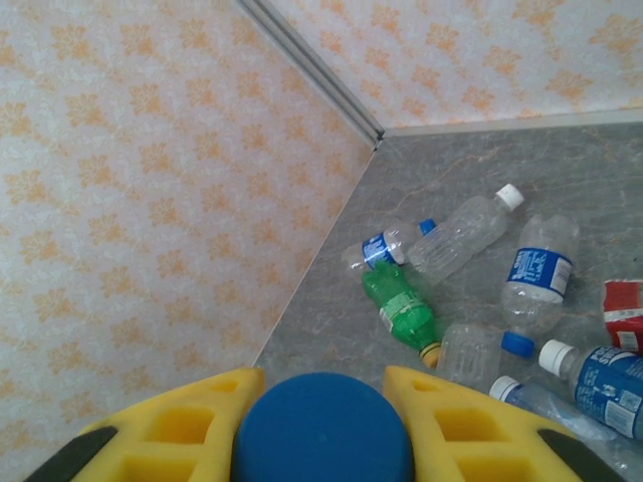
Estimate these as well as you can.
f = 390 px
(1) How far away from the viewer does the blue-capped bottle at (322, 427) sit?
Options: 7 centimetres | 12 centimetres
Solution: 7 centimetres
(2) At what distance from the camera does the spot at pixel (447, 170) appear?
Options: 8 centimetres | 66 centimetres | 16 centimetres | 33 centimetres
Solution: 66 centimetres
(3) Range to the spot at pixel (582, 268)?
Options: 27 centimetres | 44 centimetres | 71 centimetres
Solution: 44 centimetres
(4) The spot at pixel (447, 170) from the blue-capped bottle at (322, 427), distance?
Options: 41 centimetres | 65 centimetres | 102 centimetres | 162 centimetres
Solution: 65 centimetres
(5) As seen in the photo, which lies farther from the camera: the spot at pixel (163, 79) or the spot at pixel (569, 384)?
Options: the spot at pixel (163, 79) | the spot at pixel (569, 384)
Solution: the spot at pixel (163, 79)
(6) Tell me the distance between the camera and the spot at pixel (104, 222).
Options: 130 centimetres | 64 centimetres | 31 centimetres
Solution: 64 centimetres
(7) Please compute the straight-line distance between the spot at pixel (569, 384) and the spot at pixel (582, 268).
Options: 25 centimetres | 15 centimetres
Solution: 15 centimetres
